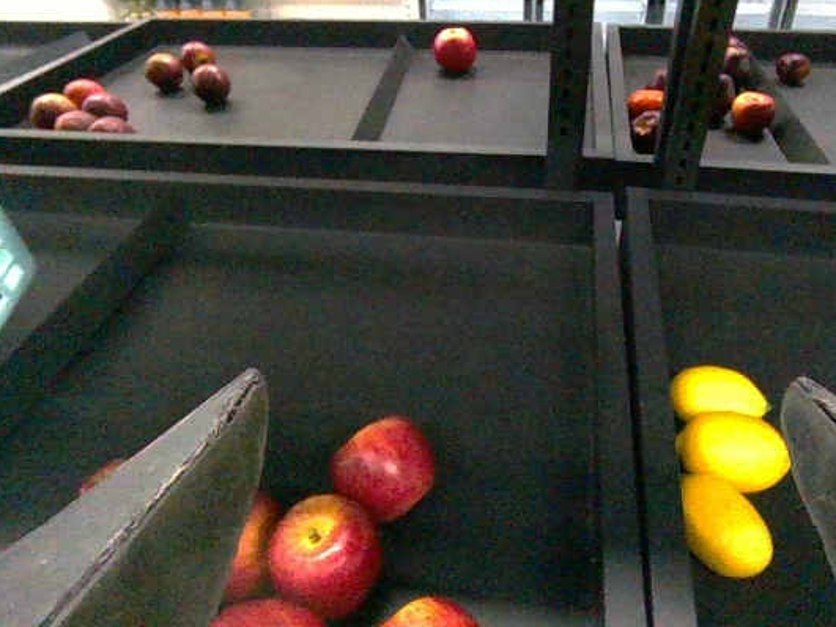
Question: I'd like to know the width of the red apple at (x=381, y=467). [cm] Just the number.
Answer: 7.7

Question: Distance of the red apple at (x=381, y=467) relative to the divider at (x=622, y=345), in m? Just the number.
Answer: 0.261

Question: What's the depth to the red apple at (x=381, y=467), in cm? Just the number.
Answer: 49.2

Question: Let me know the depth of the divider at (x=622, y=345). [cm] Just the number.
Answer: 61.2

